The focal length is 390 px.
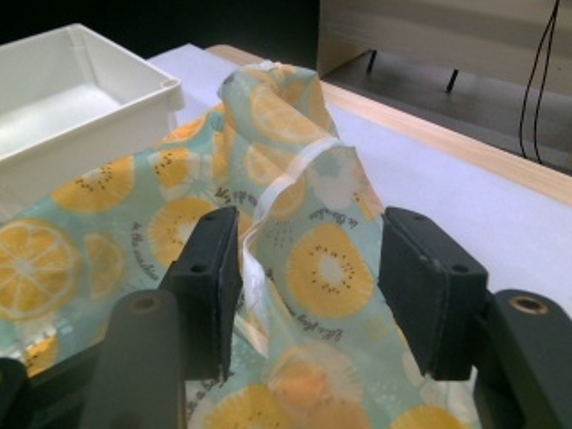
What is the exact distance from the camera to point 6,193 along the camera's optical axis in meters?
0.30

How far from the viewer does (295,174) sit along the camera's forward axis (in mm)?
159

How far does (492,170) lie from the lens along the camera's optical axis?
36.9 cm

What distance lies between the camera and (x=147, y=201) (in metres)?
0.20

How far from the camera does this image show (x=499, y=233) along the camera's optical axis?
0.30m

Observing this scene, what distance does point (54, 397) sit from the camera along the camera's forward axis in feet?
0.20

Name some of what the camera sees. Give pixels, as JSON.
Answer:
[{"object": "cloth", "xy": [319, 249]}]

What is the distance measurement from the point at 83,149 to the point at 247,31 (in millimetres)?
906

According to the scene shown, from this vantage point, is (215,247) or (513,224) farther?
(513,224)

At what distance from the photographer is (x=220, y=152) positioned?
0.647 ft

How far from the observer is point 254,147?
0.17m

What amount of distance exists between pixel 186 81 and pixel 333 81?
4.928ft

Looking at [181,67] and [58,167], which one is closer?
[58,167]

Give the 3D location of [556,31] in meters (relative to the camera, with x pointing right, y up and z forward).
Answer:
(0.801, 0.543, 1.162)

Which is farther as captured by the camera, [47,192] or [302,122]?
[47,192]

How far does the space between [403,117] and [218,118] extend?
1.016ft

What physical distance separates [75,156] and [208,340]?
0.30m

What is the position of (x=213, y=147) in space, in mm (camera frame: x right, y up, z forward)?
(-38, 35, 202)
